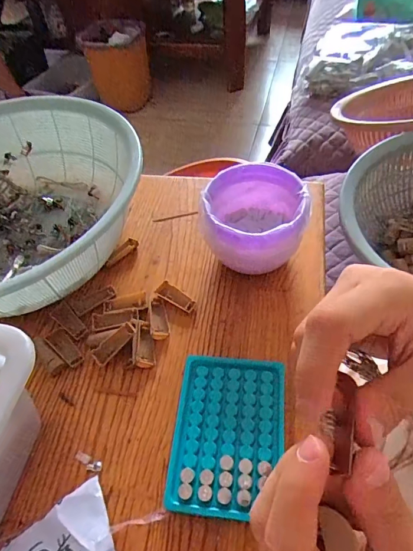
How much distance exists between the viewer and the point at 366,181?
519 mm

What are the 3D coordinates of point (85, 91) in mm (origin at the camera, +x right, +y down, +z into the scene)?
(-566, -866, 1806)

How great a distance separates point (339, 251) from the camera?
581mm

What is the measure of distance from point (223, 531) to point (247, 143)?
1.461 m

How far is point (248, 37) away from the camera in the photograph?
6.203 feet

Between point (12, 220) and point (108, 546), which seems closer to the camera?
point (108, 546)

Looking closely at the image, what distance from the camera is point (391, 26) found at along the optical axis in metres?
0.788

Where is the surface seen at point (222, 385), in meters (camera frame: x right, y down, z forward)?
(0.015, 0.104, 0.365)

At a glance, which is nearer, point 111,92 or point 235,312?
point 235,312

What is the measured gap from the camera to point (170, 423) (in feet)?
1.173

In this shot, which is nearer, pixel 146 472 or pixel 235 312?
pixel 146 472

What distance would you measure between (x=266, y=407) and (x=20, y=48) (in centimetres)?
200.0

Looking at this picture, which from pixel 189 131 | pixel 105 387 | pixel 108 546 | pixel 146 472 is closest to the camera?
pixel 108 546

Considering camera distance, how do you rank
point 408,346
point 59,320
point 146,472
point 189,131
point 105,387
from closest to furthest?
1. point 408,346
2. point 146,472
3. point 105,387
4. point 59,320
5. point 189,131

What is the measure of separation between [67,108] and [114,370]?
0.344m

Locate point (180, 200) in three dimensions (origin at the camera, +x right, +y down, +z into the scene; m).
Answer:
(-0.036, -0.104, 0.534)

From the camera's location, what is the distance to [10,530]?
0.312 meters

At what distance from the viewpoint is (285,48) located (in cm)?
185.0

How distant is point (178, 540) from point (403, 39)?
3.113ft

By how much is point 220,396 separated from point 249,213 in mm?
228

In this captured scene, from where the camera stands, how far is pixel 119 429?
358 millimetres

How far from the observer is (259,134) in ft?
5.114

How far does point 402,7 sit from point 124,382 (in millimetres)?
1052
